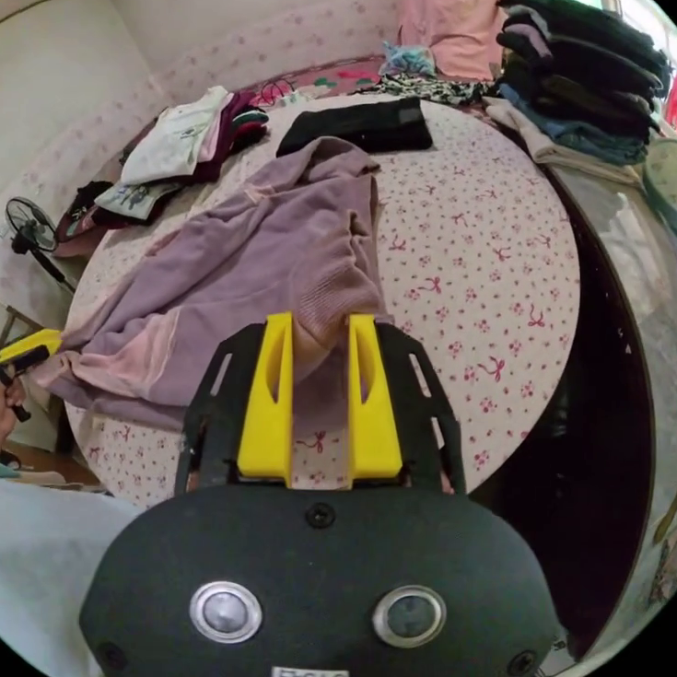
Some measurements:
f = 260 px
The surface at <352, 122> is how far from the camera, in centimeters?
45 centimeters
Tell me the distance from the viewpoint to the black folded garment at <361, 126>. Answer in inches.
17 inches
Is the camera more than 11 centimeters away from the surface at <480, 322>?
yes
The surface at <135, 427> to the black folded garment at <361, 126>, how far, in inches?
27 inches
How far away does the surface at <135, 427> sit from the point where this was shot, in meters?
0.28 meters
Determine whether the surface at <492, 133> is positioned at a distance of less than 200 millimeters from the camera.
no
